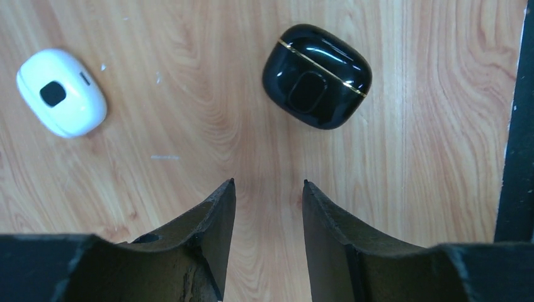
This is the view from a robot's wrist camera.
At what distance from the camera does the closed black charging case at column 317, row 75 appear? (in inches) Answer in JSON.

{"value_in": 5}

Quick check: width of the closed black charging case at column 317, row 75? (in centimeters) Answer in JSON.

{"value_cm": 5}

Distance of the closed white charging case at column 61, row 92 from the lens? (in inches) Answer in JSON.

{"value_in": 6}

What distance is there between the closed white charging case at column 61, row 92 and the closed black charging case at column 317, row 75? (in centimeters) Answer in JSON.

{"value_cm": 15}

